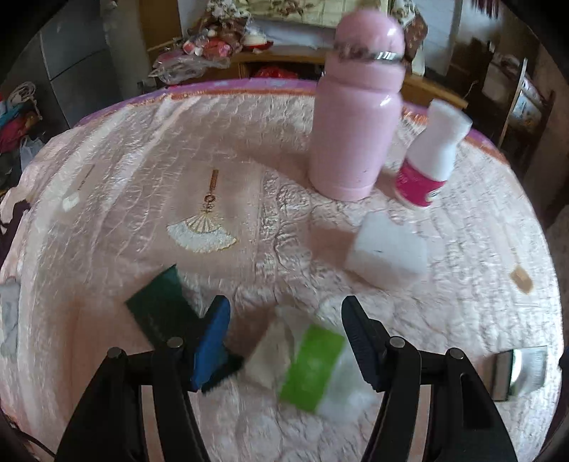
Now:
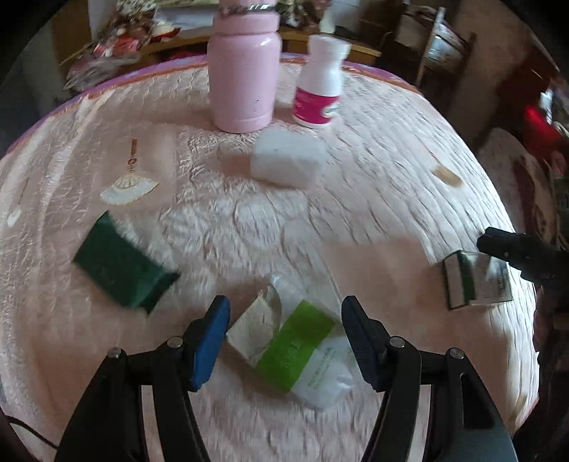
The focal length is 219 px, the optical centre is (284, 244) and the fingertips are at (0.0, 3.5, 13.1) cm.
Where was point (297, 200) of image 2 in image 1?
[384, 309]
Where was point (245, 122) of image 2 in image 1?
[346, 191]
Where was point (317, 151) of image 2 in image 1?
[419, 259]
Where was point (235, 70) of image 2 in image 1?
[347, 129]
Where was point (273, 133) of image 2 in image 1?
[377, 224]
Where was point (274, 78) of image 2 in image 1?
[386, 147]
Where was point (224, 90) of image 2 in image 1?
[330, 148]
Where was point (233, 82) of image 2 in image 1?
[343, 143]
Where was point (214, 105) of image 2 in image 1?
[315, 159]
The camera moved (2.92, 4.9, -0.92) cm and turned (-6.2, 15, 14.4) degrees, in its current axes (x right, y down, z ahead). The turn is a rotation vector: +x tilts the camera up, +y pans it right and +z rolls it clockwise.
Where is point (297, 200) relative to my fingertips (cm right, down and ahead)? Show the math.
Same point in image 1: (384, 309)
Lens distortion: significant, but it mostly cancels in the depth
Corrected for the turn = (384, 309) rotated by (6.2, -15, -14.4) degrees = (329, 263)
Shift in y = 263 − 200 = 63 px
Pixels from centre = 263 − 244 = 19 px
Depth = (focal length × move down − pixels from centre × move ahead) / shift = (219 × 4.9 − 19 × (-0.92)) / 63 = (1073.1 − (-17.48)) / 63 = 1090.58 / 63 = 17.3 cm
Right of the camera = (x − centre x) × depth / focal length = (297 − 284) × 17.3 / 219 = 1.0 cm
Down from the camera = (y − centre y) × depth / focal length = (200 − 244) × 17.3 / 219 = -3.5 cm
Offset = (right, down, depth) − fingertips = (1.0, -3.5, 17.3) − (0.0, 3.5, 13.1) = (1.0, -7.0, 4.2) cm
Is that point where the fingertips would close? no
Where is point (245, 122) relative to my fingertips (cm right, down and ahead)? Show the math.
Same point in image 1: (346, 191)
Lens distortion: too large to triangulate
Depth by eye ≈ 19.4 cm
Right of the camera ≈ -3.9 cm
Down from the camera ≈ -12.3 cm
Offset = (right, down, depth) − fingertips = (-3.9, -12.3, 19.4) − (0.0, 3.5, 13.1) = (-3.9, -15.8, 6.3) cm
Is that point where the fingertips would close? no
